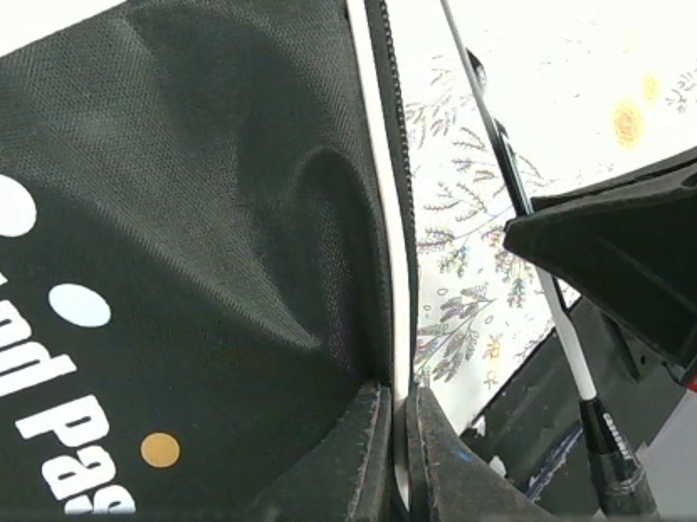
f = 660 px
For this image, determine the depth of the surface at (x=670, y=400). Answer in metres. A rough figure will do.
0.45 m or so.
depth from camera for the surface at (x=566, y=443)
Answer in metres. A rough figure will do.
Approximately 0.39 m.
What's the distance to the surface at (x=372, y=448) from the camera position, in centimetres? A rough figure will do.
Approximately 10 cm.
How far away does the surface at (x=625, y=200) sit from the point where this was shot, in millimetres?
I'd say 210 mm.
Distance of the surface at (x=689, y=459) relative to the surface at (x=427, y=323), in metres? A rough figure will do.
Best guess: 0.28 m.
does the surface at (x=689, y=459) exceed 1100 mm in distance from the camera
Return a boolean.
false
